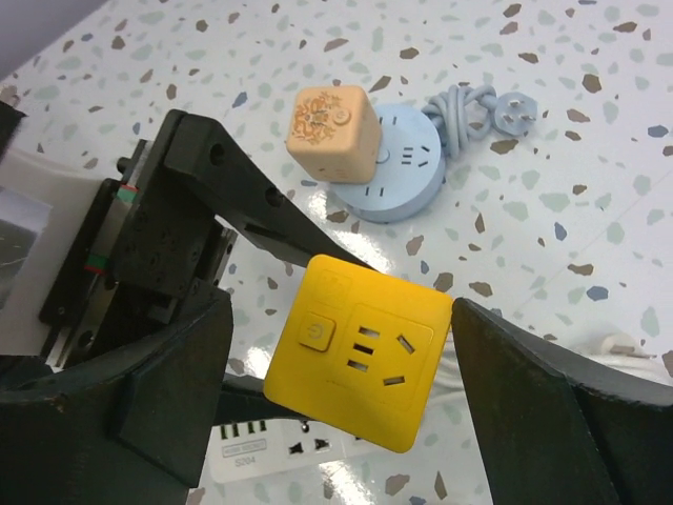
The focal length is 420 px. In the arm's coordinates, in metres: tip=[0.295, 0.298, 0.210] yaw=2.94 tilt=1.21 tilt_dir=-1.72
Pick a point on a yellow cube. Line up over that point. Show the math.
Yellow cube: pixel (355, 360)
Spot straight below the gripper: (344, 312)
Error right in the image: about 0.003 m
Error up in the image: about -0.017 m
Image right, in the arm's axes = (cos(yaw), sin(yaw)) = (cos(2.94), sin(2.94)) = (-0.980, 0.200)
Image up, in the arm's axes = (-sin(yaw), cos(yaw)) = (-0.200, -0.980)
Move = error right * image right + error up * image up = 0.003 * (-0.980, 0.200) + (-0.017) * (-0.200, -0.980) = (0.000, 0.017) m
Goal = tip + move = (0.295, 0.298) + (0.000, 0.017) = (0.295, 0.315) m
Length of the move = sqrt(0.000^2 + 0.017^2) = 0.017 m
Lined up before the move (within 0.02 m)? 0.017 < 0.02, so yes
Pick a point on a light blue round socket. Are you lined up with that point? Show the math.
Light blue round socket: pixel (405, 184)
Spot straight below the gripper: (344, 312)
Error right in the image: about 0.026 m
Error up in the image: about 0.135 m
Image right, in the arm's axes = (cos(yaw), sin(yaw)) = (cos(2.94), sin(2.94)) = (-0.980, 0.200)
Image up, in the arm's axes = (-sin(yaw), cos(yaw)) = (-0.200, -0.980)
Move = error right * image right + error up * image up = 0.026 * (-0.980, 0.200) + 0.135 * (-0.200, -0.980) = (-0.052, -0.127) m
Goal = tip + move = (0.295, 0.298) + (-0.052, -0.127) = (0.243, 0.171) m
Length of the move = sqrt((-0.052)^2 + (-0.127)^2) = 0.137 m
Lined up (within 0.02 m)? 0.137 >= 0.02, so no
